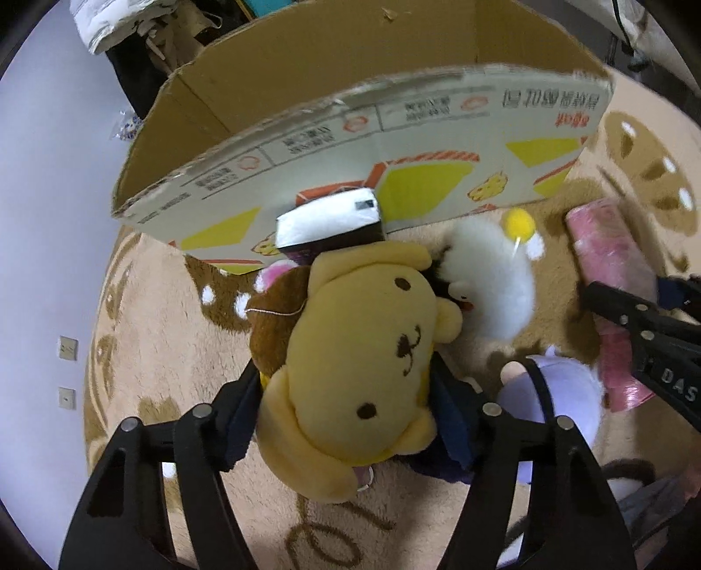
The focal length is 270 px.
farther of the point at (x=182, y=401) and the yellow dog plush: the point at (x=182, y=401)
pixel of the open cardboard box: (x=373, y=127)
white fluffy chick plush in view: yes
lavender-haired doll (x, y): (x=552, y=403)
